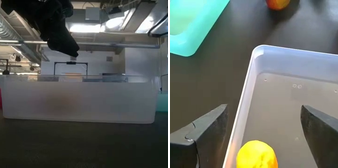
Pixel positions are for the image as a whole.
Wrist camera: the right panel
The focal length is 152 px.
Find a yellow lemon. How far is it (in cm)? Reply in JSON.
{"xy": [257, 154], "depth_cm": 18.4}
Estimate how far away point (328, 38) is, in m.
0.345
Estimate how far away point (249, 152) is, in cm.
18.9
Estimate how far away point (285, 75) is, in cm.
29.6
